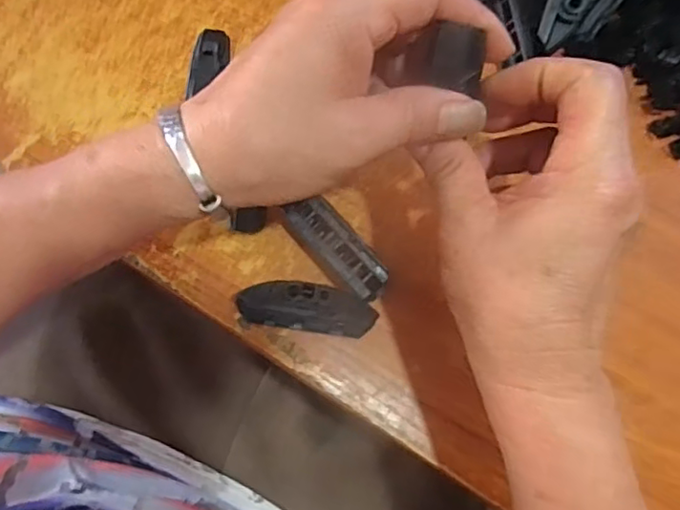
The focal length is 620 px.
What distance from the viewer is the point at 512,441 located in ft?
0.825

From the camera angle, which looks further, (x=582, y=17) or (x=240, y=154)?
(x=582, y=17)

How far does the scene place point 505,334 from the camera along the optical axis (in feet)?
0.806

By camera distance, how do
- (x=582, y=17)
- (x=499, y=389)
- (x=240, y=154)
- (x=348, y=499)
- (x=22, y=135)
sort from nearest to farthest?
1. (x=240, y=154)
2. (x=499, y=389)
3. (x=22, y=135)
4. (x=582, y=17)
5. (x=348, y=499)

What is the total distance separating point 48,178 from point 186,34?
0.179 meters

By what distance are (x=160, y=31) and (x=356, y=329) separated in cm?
21.5

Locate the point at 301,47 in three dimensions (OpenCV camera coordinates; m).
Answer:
(-0.015, -0.076, 0.221)

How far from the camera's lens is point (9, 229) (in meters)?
0.218

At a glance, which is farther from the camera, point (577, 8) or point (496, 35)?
point (577, 8)

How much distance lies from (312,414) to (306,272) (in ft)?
0.458

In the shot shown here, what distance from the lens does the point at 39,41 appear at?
1.146 feet

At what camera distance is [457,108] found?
0.834 feet

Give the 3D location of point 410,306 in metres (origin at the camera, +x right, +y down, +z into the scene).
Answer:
(0.036, 0.028, 0.354)

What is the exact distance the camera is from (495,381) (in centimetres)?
25.1

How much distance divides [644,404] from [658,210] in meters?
0.105

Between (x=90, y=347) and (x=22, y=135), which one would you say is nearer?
(x=22, y=135)

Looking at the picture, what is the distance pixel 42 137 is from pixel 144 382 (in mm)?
179

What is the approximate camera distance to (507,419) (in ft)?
0.824

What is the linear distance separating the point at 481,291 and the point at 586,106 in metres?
0.078

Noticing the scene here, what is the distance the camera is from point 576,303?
243mm

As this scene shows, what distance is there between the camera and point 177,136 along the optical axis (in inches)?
8.84

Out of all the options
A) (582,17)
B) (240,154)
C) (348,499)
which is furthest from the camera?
(348,499)

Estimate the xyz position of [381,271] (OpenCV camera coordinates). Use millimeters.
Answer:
(19, 8, 328)
